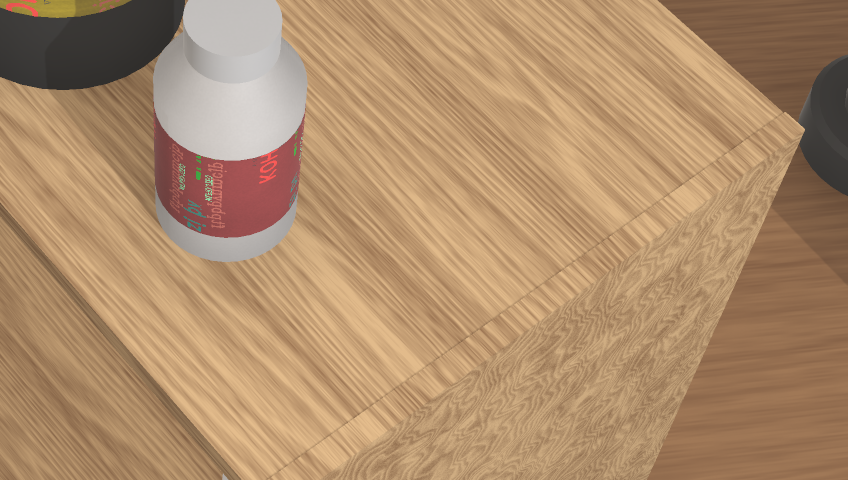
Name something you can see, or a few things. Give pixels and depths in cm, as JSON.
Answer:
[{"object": "bottle", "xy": [228, 130], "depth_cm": 59.1}]

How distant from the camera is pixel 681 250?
0.708m

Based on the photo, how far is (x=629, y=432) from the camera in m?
0.853

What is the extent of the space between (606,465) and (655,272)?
186mm

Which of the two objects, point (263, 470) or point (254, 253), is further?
point (254, 253)

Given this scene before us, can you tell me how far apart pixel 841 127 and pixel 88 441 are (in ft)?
1.464

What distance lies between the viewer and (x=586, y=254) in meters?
0.667

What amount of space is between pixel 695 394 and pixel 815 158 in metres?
0.168

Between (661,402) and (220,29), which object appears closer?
(220,29)

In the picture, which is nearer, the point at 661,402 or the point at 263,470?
the point at 263,470

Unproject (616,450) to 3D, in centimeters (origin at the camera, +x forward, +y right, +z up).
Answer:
(86.0, 8.6, -9.4)

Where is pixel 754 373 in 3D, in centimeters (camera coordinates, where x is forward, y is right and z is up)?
(101.2, 17.4, -7.0)

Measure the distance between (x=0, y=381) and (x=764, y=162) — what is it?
42.9 centimetres

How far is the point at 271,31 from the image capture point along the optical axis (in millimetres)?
580

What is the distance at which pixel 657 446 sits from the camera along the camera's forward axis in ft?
2.992

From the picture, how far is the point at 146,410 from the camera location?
95.1 centimetres

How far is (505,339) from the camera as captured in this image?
2.114 feet

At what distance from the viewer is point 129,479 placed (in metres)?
0.929
